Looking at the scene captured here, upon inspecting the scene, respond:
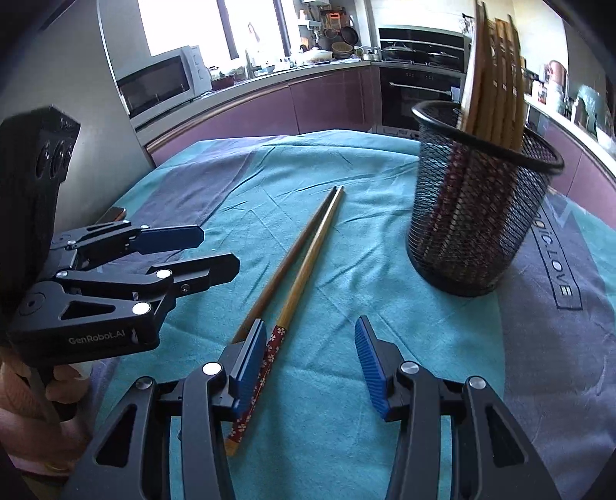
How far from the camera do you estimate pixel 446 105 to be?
105 millimetres

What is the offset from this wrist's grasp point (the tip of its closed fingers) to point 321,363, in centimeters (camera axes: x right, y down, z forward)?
(0.5, 1.5, -1.1)

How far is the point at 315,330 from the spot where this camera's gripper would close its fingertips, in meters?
0.003

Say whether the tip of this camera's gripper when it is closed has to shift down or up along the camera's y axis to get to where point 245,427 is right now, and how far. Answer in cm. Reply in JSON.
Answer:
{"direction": "down", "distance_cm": 4.4}

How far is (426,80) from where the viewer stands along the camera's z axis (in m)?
1.428

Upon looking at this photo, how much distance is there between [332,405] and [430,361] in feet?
0.184

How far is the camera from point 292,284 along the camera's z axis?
15.4cm

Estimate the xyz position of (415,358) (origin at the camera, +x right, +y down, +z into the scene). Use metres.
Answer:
(0.057, 0.049, 0.111)

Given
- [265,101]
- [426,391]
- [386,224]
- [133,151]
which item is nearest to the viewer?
[426,391]

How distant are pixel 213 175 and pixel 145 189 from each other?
0.527ft

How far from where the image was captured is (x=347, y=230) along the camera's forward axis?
178 millimetres

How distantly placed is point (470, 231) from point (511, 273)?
78 millimetres

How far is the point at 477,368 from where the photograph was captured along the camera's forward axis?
97mm

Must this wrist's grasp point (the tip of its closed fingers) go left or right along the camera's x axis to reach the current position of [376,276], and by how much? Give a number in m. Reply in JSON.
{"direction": "right", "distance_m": 0.042}

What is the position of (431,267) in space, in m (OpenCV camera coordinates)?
(0.076, 0.001, 0.134)

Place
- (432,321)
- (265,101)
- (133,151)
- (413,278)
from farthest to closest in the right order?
(265,101) > (133,151) > (413,278) > (432,321)

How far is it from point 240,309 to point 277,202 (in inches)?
4.46

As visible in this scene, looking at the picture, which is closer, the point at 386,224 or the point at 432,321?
the point at 432,321

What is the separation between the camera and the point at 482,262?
10.8 centimetres

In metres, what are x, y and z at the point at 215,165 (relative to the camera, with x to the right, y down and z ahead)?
(-0.131, -0.141, 0.289)

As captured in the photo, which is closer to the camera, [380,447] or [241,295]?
[380,447]

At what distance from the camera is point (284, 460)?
0.282 feet

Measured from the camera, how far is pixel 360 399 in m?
0.103

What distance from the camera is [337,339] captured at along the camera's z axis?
0.126 m

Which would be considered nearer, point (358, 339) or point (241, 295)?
point (358, 339)

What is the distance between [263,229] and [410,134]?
7.926 feet

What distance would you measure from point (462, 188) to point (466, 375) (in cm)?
9.6
